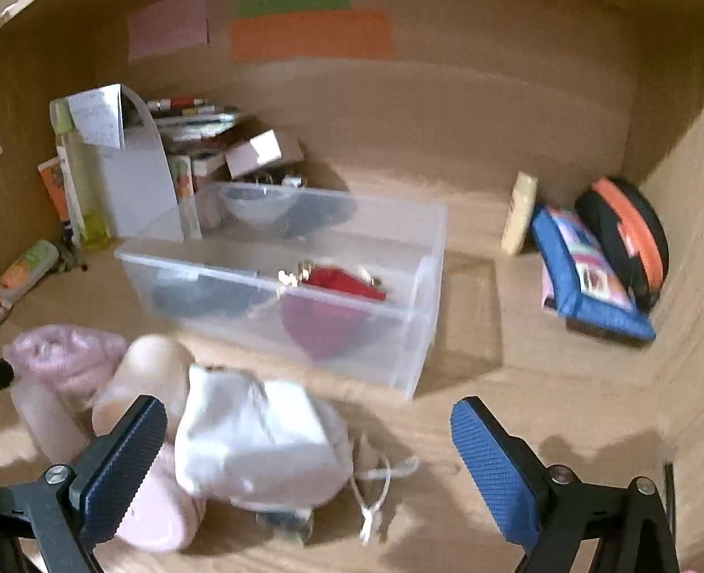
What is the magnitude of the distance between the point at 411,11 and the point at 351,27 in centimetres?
7.3

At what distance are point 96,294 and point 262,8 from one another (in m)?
0.394

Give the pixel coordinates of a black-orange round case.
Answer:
(622, 233)

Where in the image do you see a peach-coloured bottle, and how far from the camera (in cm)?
(148, 374), 16.3 cm

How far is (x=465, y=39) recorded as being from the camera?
30.6 cm

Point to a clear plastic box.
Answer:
(425, 244)

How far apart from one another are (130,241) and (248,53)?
283 mm

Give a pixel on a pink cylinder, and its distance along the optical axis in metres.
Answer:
[155, 517], 0.113 metres

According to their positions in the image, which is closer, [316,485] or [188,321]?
[316,485]

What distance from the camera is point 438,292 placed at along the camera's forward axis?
0.681ft

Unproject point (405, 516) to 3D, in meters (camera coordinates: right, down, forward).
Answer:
(0.034, 0.128, 0.164)

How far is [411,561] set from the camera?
0.142m

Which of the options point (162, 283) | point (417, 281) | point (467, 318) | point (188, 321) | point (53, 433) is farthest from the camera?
point (417, 281)

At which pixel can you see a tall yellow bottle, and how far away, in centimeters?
[86, 193], 34.4 centimeters

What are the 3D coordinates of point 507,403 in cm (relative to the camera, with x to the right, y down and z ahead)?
(11.7, 8.4, 23.0)

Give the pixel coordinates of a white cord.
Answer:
[381, 487]

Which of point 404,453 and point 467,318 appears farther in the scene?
point 467,318

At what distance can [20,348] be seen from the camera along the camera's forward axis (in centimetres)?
13.4

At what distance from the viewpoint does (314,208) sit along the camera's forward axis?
344 mm

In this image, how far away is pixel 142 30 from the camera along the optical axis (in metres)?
0.334

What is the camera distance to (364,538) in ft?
0.501

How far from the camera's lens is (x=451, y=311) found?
12.27 inches

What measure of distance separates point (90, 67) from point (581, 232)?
721mm
